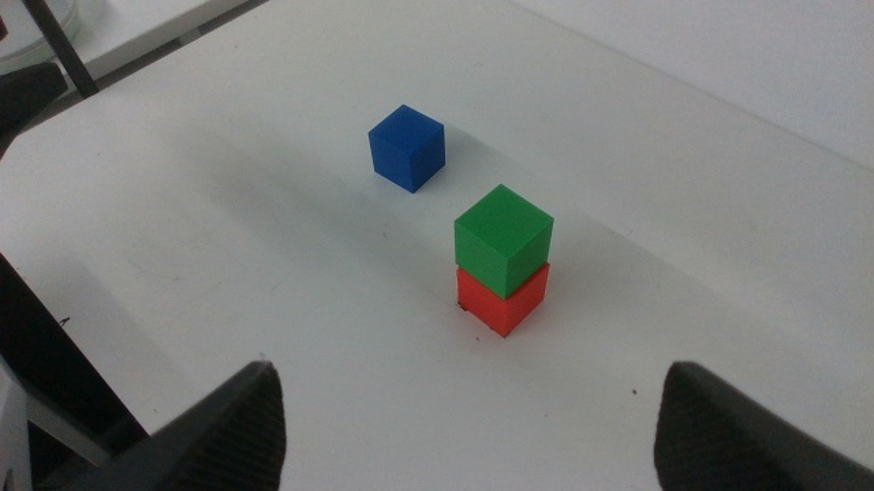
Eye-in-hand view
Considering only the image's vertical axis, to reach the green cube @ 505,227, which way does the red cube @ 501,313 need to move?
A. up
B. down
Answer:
A
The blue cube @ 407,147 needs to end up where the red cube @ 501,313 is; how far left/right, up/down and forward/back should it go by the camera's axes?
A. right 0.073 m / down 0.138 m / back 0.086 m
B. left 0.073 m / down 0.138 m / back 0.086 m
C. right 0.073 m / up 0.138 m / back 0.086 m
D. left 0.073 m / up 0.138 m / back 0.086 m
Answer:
A
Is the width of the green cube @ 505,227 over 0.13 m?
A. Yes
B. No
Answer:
B
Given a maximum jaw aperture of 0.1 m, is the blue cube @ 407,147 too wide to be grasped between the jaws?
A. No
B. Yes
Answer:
A
